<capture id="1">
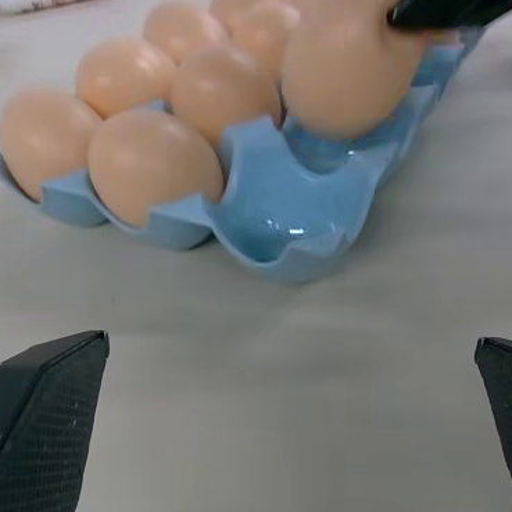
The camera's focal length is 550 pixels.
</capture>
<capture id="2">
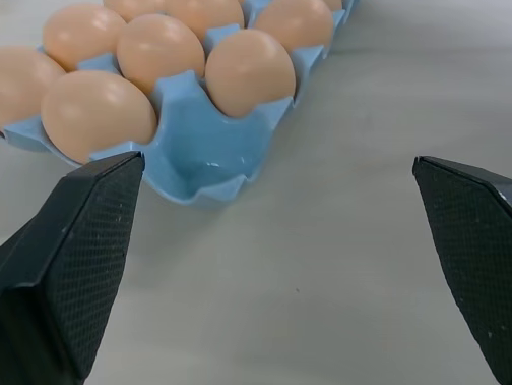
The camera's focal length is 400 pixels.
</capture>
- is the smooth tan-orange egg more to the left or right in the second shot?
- Left.
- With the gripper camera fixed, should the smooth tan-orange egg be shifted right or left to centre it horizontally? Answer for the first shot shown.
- Right.
